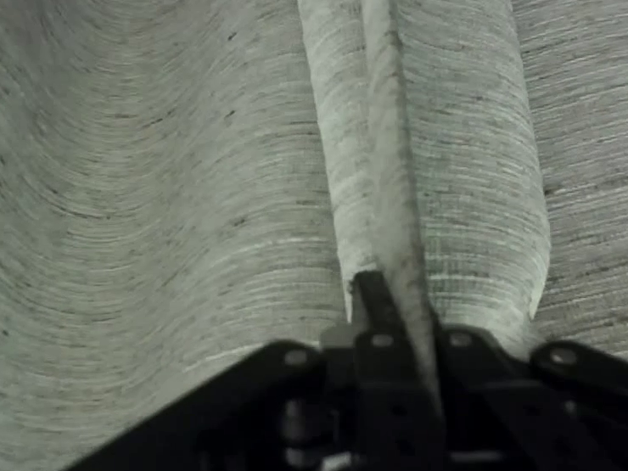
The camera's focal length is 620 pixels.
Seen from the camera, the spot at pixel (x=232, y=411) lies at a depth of 10.3 centimetres.
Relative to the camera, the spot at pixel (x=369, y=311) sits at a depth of 14.5 centimetres.
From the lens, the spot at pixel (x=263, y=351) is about 12.1 centimetres away.
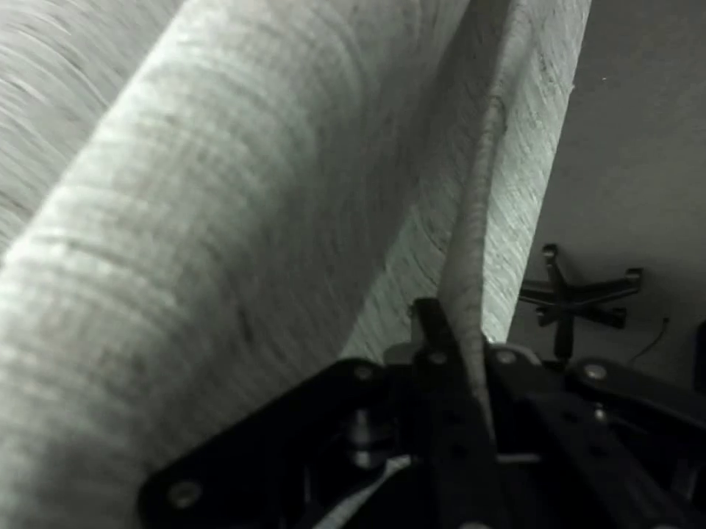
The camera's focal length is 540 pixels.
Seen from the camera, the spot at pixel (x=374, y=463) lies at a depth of 12.3 centimetres.
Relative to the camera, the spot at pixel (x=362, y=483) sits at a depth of 12.0 centimetres.
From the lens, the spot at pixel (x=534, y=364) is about 12.7 centimetres away.
